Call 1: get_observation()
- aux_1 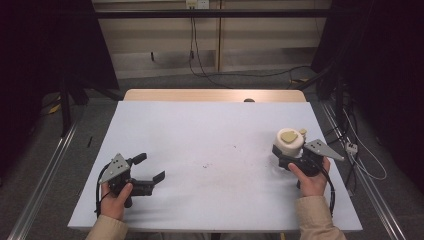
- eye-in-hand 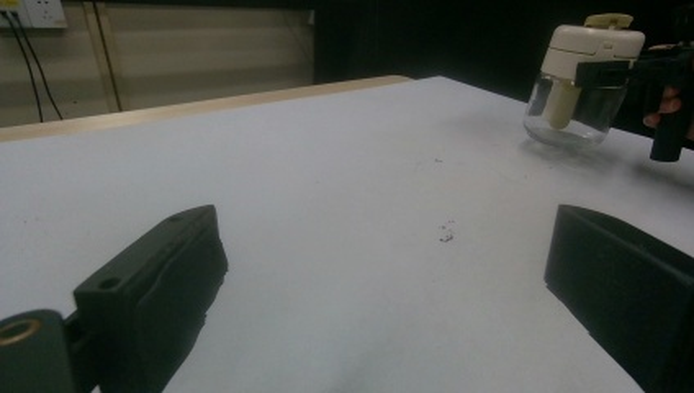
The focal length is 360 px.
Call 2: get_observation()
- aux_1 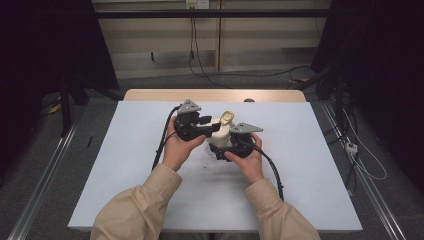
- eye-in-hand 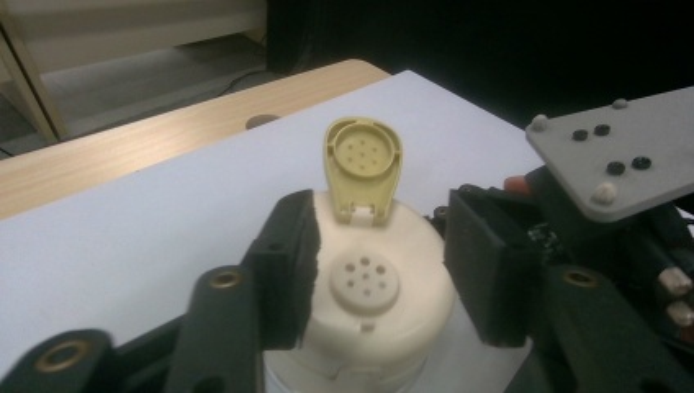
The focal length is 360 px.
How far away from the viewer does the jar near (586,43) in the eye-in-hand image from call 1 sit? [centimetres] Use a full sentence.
Seen from the camera, the jar near (586,43) in the eye-in-hand image from call 1 lies at a depth of 34.2 cm.
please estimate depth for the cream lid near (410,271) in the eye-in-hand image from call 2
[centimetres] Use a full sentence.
The depth of the cream lid near (410,271) in the eye-in-hand image from call 2 is 13.0 cm.
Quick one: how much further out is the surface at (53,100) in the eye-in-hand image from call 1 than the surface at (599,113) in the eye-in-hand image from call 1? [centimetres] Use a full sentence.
The depth offset of the surface at (53,100) in the eye-in-hand image from call 1 relative to the surface at (599,113) in the eye-in-hand image from call 1 is 81.4 cm.
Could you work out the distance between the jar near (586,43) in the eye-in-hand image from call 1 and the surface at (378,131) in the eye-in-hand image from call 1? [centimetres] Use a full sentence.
The estimated distance from the surface at (378,131) in the eye-in-hand image from call 1 to the jar near (586,43) in the eye-in-hand image from call 1 is 22.2 cm.
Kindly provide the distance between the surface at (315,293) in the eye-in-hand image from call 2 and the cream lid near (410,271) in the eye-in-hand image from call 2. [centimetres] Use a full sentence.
The real-world distance between the surface at (315,293) in the eye-in-hand image from call 2 and the cream lid near (410,271) in the eye-in-hand image from call 2 is approximately 3.8 cm.
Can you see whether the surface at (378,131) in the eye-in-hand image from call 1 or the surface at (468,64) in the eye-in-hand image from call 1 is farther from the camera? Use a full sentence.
Of the surface at (378,131) in the eye-in-hand image from call 1 and the surface at (468,64) in the eye-in-hand image from call 1, the more remote from the camera is the surface at (468,64) in the eye-in-hand image from call 1.
